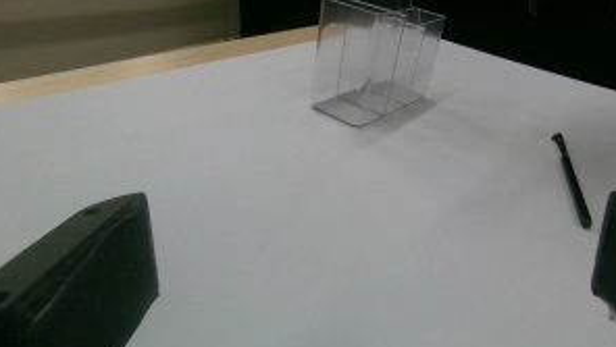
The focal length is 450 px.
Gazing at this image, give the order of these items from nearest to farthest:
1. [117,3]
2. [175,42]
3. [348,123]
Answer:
[348,123]
[117,3]
[175,42]

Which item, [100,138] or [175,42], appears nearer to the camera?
[100,138]

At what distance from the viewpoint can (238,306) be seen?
0.220 meters

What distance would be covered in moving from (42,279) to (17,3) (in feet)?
5.168

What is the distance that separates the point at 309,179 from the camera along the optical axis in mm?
321

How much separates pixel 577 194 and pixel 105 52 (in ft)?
5.261

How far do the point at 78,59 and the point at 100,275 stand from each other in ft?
5.492

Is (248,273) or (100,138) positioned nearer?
(248,273)

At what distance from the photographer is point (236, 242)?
0.260 meters

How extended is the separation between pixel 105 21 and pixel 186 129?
139.1 cm

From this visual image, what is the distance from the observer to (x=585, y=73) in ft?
2.647

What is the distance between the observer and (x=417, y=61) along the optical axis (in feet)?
1.391

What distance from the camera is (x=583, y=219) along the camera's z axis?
1.006ft

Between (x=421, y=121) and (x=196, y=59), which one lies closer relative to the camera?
(x=421, y=121)

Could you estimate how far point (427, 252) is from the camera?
0.268 meters

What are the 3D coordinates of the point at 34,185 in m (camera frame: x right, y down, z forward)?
(-0.168, 0.008, 0.285)

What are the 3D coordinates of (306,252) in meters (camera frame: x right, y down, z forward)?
(0.000, 0.045, 0.257)

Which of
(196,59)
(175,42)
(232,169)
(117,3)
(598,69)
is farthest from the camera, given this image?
(175,42)

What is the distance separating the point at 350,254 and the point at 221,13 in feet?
5.955

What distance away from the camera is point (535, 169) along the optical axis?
370mm

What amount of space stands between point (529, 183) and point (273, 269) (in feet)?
0.732

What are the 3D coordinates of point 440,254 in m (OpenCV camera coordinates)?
(0.080, 0.049, 0.267)

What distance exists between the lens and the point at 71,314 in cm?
6.5
